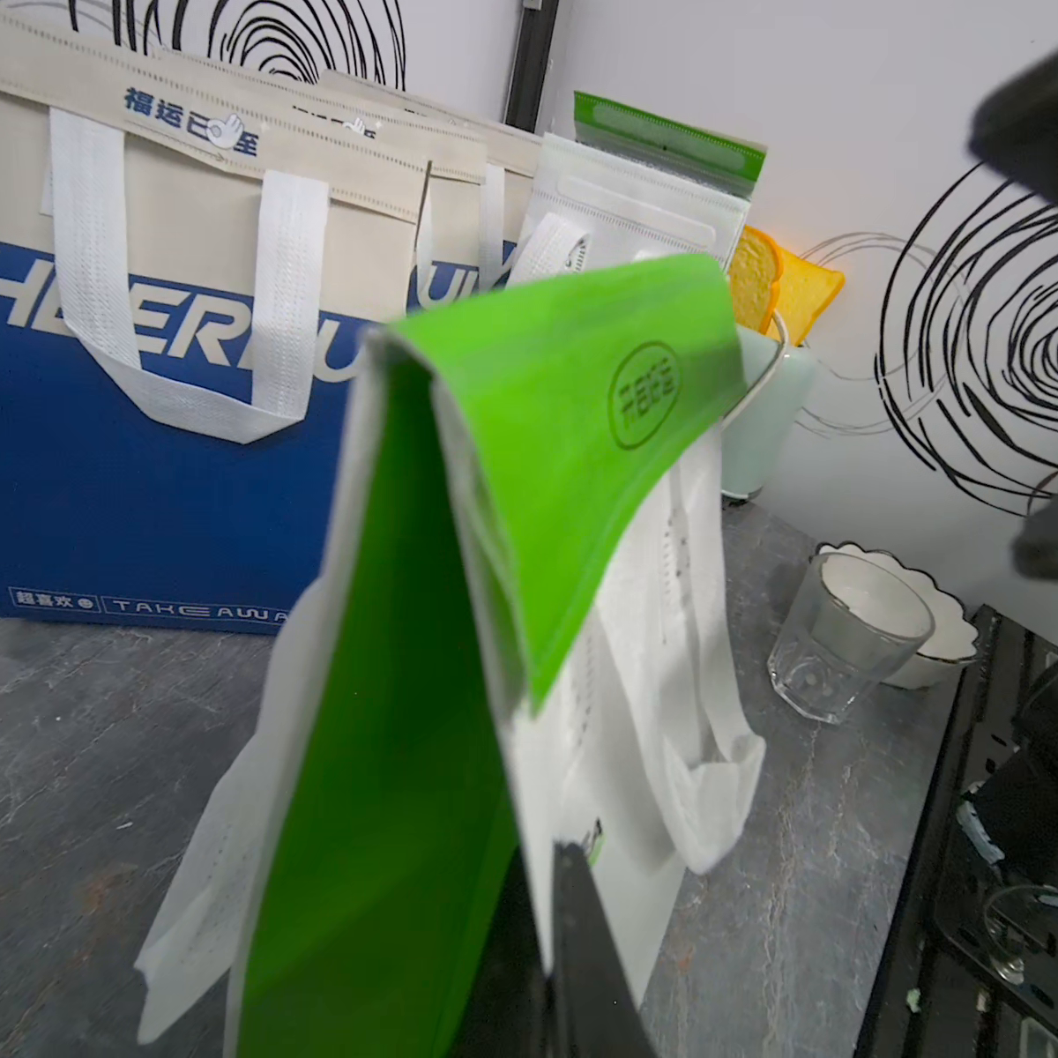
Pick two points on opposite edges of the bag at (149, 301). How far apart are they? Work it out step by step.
True size ≈ 25.4 cm
Edges: (115, 622), (173, 77)
Size in pixels = sqrt((173 - 115)^2 + (622 - 77)^2) = 548 px
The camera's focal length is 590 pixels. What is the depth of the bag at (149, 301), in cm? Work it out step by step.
Distance from the camera = focal length * true size / size in pixels = 590 * 25.4 / 548 = 27.3 cm
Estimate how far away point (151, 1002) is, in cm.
21.9
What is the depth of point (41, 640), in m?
0.325
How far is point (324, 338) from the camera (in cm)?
27.0
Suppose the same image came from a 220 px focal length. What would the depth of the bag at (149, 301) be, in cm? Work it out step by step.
Distance from the camera = focal length * true size / size in pixels = 220 * 25.4 / 548 = 10.2 cm
